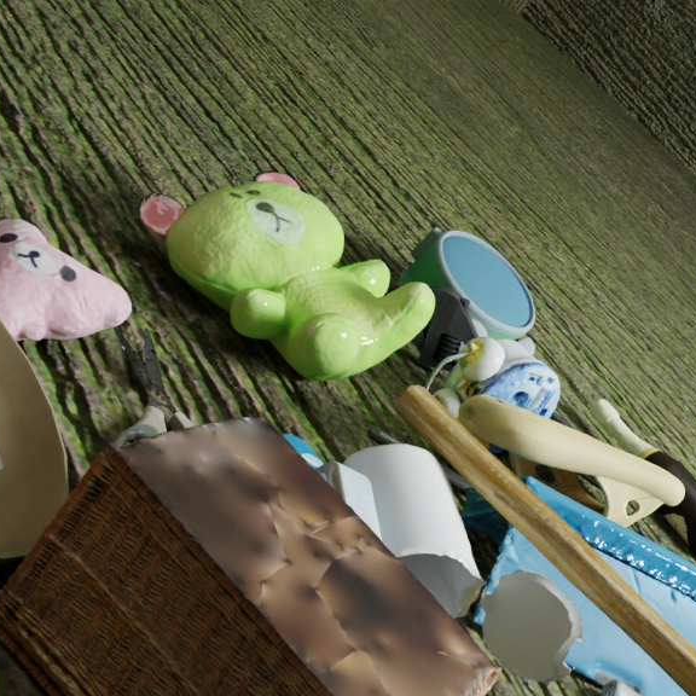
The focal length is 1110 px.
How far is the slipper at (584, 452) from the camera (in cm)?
86.3
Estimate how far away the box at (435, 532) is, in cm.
66.1
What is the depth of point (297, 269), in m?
0.776
